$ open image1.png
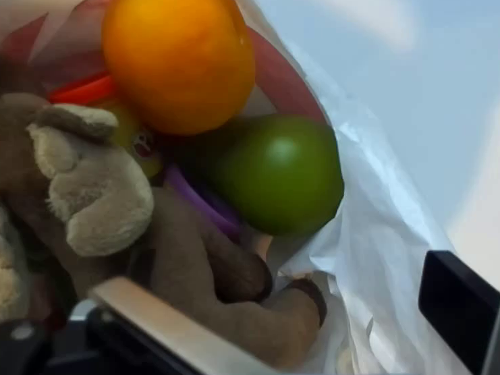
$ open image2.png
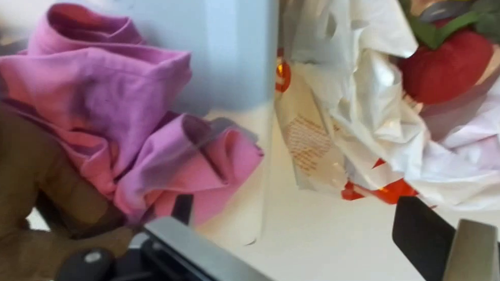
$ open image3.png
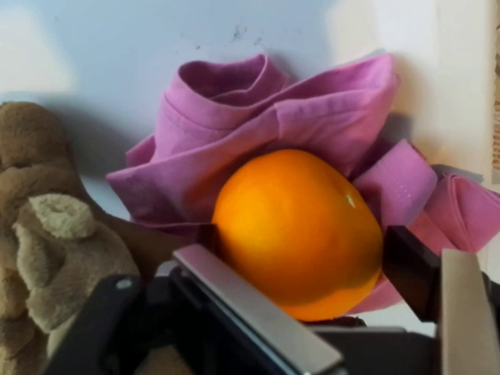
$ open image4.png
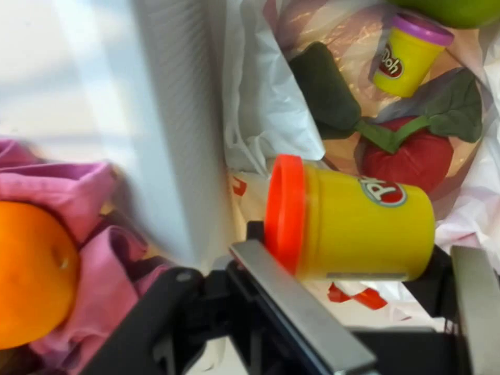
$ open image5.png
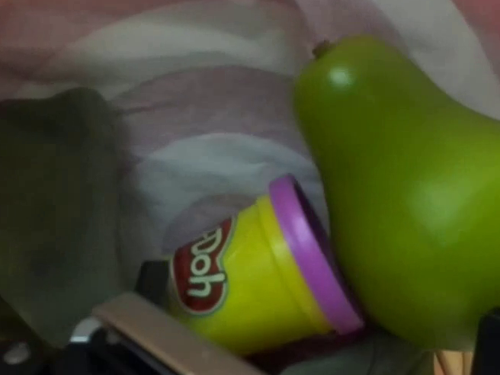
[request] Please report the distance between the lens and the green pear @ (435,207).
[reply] 0.133 m
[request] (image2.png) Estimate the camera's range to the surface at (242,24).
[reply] 0.235 m
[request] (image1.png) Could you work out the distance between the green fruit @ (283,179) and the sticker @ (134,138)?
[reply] 0.074 m
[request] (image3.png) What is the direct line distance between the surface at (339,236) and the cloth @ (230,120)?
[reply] 0.061 m
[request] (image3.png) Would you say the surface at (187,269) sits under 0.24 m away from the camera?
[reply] yes
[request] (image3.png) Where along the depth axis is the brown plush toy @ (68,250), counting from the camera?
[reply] 0.138 m
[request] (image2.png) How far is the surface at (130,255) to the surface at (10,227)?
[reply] 0.148 m
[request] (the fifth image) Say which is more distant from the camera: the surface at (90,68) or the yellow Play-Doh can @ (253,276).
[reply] the surface at (90,68)
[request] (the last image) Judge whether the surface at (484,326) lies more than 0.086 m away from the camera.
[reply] yes
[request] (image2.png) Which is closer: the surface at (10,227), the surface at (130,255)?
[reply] the surface at (130,255)
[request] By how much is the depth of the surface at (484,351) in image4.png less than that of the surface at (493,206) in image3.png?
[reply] 0.114 m
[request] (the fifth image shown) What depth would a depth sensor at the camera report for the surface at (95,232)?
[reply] 0.169 m
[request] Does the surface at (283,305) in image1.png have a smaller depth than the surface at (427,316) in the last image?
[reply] no
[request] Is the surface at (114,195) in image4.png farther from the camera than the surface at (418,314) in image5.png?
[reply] yes
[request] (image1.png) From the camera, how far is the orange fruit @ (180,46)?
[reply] 0.194 m
